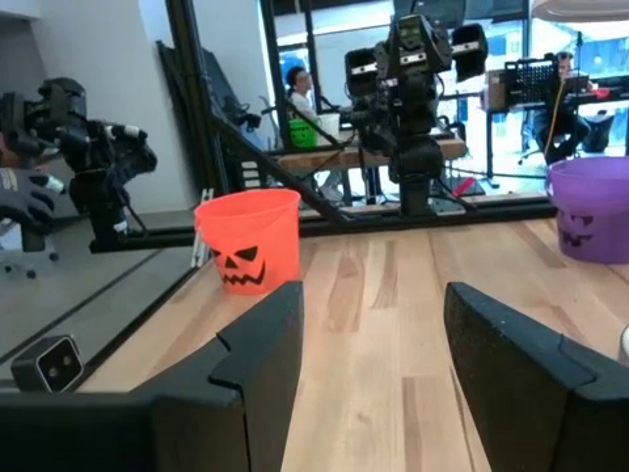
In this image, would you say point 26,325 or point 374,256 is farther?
point 26,325

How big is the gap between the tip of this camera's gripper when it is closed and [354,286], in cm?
45.3

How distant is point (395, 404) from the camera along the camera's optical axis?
1.112ft

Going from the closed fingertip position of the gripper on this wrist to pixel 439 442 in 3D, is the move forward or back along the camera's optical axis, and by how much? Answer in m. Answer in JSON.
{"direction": "forward", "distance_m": 0.187}

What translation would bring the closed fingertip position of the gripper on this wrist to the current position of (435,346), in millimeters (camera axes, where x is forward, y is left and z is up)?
(295, -98, -88)

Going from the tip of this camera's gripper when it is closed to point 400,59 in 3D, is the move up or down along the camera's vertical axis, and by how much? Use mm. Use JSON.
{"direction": "up", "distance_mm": 246}

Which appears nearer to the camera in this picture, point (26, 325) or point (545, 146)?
point (26, 325)

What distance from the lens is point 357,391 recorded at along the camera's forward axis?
0.360 m

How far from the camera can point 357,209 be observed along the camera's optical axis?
91.6 cm

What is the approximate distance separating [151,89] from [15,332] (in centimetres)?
233.3

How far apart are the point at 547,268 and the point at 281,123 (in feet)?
5.848

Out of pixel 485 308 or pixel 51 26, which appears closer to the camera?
pixel 485 308

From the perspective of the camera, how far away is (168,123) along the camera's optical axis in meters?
4.031

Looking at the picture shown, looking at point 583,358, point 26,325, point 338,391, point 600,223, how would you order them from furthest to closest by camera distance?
point 26,325, point 600,223, point 338,391, point 583,358

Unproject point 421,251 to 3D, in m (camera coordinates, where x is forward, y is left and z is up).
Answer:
(0.642, -0.163, -0.023)

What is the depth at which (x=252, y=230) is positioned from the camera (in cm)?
54.7

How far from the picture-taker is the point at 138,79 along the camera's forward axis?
3.946 m

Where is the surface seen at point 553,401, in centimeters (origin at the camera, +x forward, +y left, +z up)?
(6.0, -3.5, -2.4)

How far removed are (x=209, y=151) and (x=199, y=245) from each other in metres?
0.167

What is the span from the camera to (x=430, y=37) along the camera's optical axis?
1.710 ft

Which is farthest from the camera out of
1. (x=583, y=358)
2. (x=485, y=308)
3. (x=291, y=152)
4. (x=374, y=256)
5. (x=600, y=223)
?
(x=291, y=152)

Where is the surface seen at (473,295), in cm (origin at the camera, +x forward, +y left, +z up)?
(9.3, -3.6, -1.3)

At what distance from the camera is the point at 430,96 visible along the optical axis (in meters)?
0.594

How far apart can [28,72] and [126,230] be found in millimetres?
4274

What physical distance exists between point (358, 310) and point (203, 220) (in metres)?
0.233

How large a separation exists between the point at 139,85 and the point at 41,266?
1787mm

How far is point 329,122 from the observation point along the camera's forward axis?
2351 millimetres
